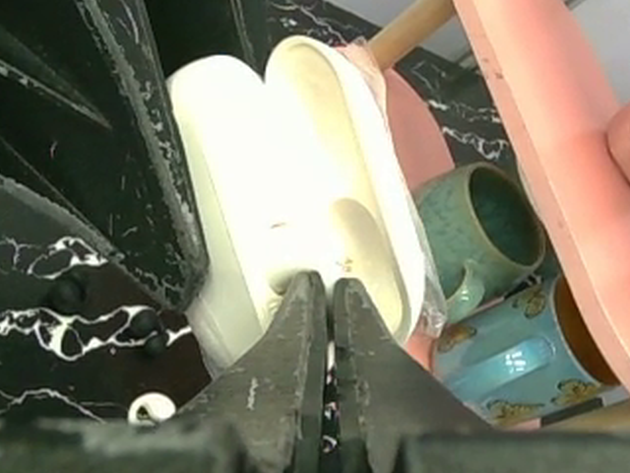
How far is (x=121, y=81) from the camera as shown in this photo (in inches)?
5.40

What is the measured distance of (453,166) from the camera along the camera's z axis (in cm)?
72.8

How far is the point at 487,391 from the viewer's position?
0.500 metres

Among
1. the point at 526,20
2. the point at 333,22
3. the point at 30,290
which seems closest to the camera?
the point at 30,290

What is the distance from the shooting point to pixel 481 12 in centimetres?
51.3

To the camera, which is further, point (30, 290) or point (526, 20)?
point (526, 20)

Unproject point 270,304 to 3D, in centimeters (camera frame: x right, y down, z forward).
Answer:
(-0.8, 1.2, 14.5)

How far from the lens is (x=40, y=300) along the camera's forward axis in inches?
16.94

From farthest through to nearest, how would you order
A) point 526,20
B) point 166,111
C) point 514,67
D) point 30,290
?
point 526,20
point 514,67
point 30,290
point 166,111

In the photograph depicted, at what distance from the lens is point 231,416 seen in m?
0.084

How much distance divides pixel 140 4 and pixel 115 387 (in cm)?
33.2

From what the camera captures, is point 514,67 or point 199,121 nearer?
point 199,121

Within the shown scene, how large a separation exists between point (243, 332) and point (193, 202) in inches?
1.03

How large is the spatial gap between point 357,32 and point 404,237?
0.673m

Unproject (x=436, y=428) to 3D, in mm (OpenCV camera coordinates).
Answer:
(12, 20, 80)

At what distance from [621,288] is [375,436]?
42.9 centimetres

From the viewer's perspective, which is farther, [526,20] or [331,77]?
[526,20]

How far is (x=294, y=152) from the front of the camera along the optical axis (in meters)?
0.151

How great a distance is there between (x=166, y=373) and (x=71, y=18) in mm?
347

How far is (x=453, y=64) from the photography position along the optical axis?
881mm

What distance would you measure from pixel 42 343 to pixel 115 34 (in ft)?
1.046

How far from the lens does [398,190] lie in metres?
0.151

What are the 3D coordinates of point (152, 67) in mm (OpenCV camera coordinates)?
(-30, -31, 140)
